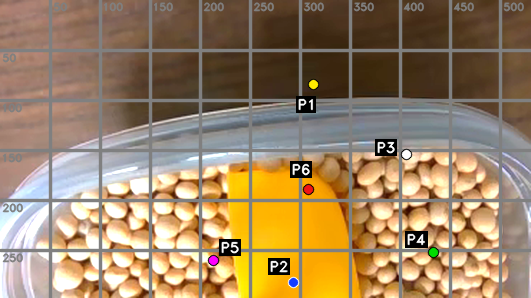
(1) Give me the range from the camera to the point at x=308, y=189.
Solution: 130 millimetres
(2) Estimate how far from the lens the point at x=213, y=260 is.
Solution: 140 millimetres
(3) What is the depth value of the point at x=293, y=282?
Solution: 128 millimetres
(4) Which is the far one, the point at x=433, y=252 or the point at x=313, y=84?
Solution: the point at x=313, y=84
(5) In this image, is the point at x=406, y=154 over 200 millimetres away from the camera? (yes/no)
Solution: no
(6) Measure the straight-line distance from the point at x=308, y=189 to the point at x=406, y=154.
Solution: 30 millimetres
